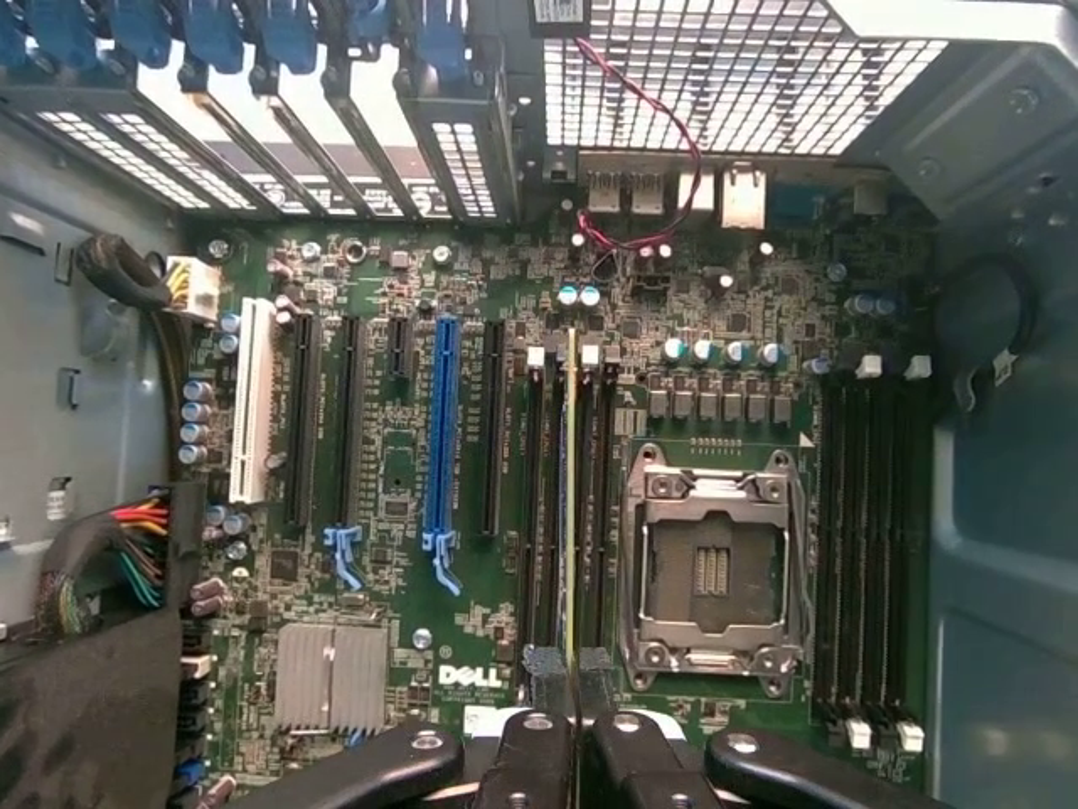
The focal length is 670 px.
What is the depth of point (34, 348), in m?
0.218
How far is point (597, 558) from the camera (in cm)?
28.1
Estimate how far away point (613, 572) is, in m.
0.282
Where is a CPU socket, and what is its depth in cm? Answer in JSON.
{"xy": [708, 565], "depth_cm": 28.0}
